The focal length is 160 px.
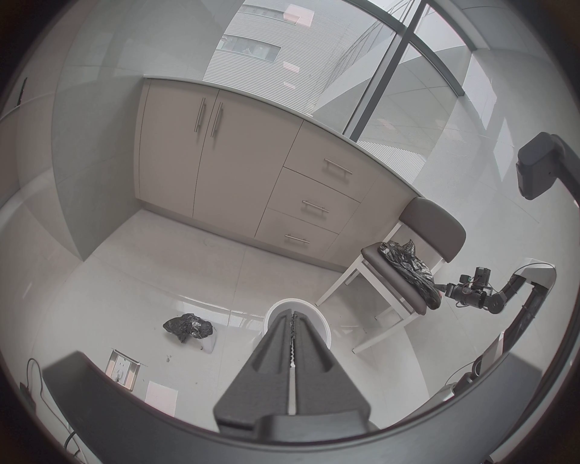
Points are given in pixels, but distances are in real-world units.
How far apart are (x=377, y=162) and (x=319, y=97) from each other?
658mm

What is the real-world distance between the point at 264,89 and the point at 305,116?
2.094 feet

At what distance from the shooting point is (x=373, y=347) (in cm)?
73.2

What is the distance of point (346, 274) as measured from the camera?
70.4 cm

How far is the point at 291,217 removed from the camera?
0.824m

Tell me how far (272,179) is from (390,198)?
25.18 inches

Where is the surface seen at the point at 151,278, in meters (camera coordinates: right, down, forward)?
(-0.628, 0.207, 0.545)

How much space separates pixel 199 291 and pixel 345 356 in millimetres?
782

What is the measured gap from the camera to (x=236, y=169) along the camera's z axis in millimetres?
661

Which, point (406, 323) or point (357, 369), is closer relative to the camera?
point (406, 323)

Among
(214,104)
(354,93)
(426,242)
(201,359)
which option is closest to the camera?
(201,359)

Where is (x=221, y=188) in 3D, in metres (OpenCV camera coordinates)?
(-0.335, -0.211, 0.711)

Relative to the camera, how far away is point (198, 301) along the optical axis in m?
0.588

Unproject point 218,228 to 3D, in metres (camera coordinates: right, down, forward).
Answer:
(-0.437, -0.023, 0.904)

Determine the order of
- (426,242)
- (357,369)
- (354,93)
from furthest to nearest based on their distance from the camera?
(354,93) → (426,242) → (357,369)

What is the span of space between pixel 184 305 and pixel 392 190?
114.4 centimetres

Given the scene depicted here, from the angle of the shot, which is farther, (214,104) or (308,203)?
(308,203)

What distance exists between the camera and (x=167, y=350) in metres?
0.379

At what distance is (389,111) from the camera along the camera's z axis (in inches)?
32.69

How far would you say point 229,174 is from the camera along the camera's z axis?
670 mm

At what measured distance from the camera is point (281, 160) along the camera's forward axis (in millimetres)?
648

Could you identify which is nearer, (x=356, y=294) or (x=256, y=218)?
(x=256, y=218)

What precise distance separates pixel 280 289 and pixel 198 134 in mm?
861
